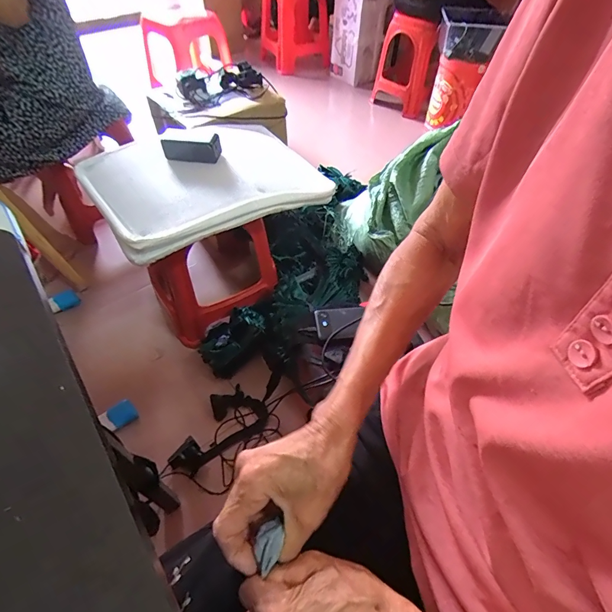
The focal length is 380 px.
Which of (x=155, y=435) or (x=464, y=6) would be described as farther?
(x=464, y=6)

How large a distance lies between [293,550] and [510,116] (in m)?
0.323

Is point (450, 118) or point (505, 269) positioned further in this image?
point (450, 118)

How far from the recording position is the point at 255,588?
10.51 inches

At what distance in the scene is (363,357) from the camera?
33.2 centimetres

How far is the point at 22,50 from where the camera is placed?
87.8 cm

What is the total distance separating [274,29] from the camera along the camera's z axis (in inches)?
93.90

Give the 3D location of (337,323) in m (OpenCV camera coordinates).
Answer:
(0.061, 0.034, 0.732)

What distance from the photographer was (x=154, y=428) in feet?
3.300

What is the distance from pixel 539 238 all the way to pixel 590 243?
2.7 cm

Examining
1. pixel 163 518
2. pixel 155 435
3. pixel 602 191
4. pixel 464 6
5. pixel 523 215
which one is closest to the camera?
pixel 602 191

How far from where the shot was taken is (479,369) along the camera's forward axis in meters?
0.239

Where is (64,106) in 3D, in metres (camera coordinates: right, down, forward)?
(-0.715, -0.592, 1.113)

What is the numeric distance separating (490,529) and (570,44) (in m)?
0.273

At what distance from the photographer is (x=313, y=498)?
278 mm

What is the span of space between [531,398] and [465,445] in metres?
0.073

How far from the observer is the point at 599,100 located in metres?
0.157

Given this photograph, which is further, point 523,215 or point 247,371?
point 247,371

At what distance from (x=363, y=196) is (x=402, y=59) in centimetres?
132.1

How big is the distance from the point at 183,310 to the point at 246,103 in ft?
2.174

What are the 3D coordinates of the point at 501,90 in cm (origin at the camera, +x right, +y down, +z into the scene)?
(12.3, -13.6, 23.7)

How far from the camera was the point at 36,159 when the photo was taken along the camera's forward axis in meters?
1.233

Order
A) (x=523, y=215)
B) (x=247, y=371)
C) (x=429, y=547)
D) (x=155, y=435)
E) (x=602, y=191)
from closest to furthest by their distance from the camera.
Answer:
(x=602, y=191), (x=523, y=215), (x=429, y=547), (x=155, y=435), (x=247, y=371)
